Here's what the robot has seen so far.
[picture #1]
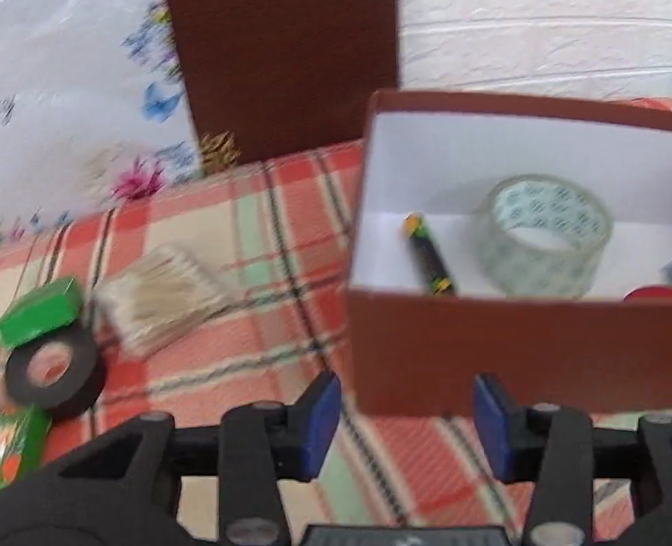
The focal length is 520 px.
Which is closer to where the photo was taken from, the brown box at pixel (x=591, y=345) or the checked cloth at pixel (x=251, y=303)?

Closer: the brown box

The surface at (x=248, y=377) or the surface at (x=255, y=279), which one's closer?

Should be the surface at (x=248, y=377).

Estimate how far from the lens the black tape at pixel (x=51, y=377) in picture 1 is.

0.285 meters, roughly.

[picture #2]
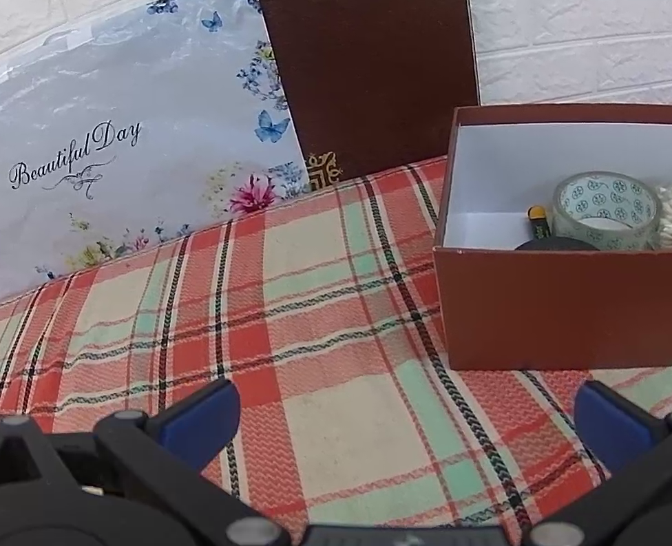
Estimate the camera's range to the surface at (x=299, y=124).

Roughly 0.507 meters.

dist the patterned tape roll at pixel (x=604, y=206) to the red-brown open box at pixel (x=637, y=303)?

Around 0.160 meters, point to point.

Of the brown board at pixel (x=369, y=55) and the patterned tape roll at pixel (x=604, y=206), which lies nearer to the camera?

It's the patterned tape roll.

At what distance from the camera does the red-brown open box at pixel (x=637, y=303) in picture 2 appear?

Estimated at 0.242 meters.

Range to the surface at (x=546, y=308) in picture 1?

Approximately 0.184 meters.

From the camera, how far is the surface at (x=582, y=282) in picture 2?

The depth is 0.241 meters.

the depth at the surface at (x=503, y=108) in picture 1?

The depth is 0.311 meters.

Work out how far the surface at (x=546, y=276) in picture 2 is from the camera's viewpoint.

0.245 meters.

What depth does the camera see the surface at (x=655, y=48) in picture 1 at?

The surface at (x=655, y=48) in picture 1 sits about 0.545 meters away.

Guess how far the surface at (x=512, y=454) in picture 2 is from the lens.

It's about 0.261 meters away.

